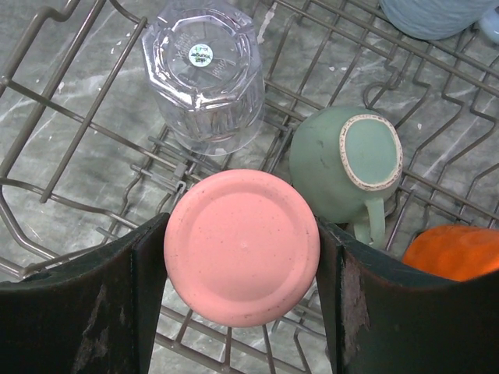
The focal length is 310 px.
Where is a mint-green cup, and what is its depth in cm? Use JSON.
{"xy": [345, 153], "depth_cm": 19.3}
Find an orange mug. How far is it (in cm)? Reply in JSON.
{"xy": [456, 252], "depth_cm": 20.7}
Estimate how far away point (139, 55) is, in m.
0.262
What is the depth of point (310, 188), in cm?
22.7
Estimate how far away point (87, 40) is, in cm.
26.1
